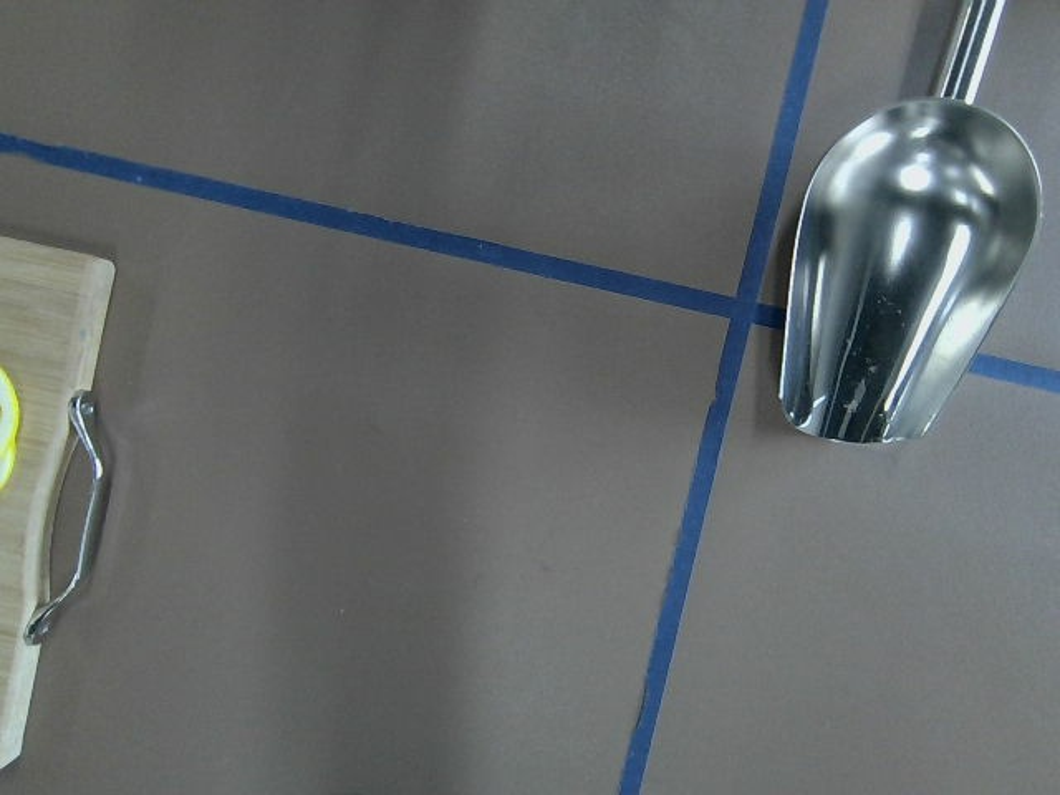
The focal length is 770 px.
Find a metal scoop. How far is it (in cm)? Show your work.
Pixel: (903, 267)
Opposite edges: (814, 172), (1017, 274)
Size in pixels = √((1017 - 814)² + (274 - 172)²) = 227 px
Actual size ≈ 9.5 cm
Distance = focal length × actual size / size in pixels = 770 × 9.5 / 227 = 32.2 cm
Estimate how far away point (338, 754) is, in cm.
36.4
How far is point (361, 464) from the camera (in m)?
0.360
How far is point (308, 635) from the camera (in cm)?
36.2
